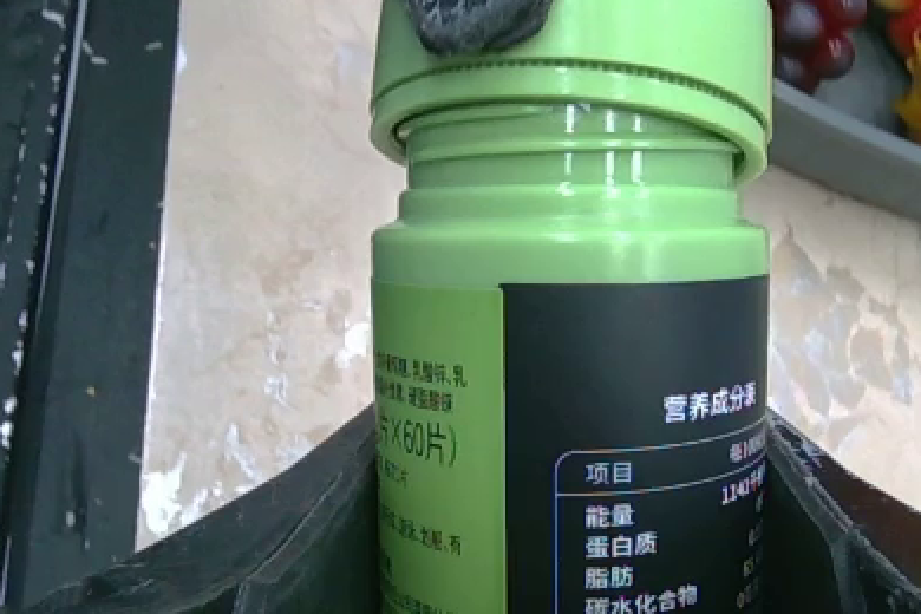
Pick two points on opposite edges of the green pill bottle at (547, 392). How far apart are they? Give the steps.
Actual span ~ 4.5 cm
Endpoints: (376, 392), (763, 392)
Span in pixels = 763 - 376 = 387 px
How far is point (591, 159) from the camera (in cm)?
9.8
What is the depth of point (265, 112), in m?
0.383
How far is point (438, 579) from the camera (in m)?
0.102
